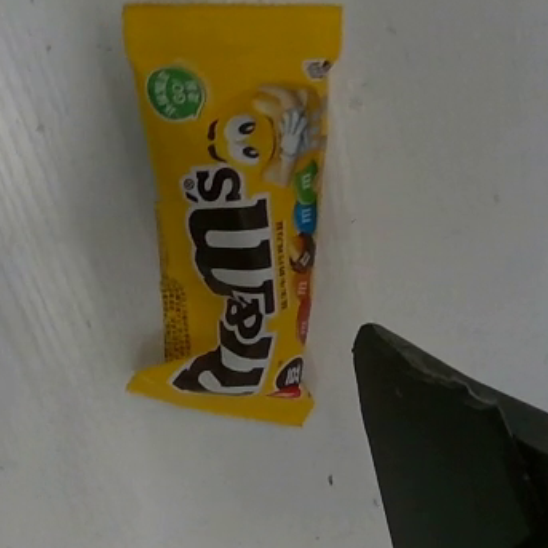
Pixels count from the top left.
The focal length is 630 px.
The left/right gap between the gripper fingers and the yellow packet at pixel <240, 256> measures 1.8 cm to the right.
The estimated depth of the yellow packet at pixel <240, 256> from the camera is 17.8 cm.
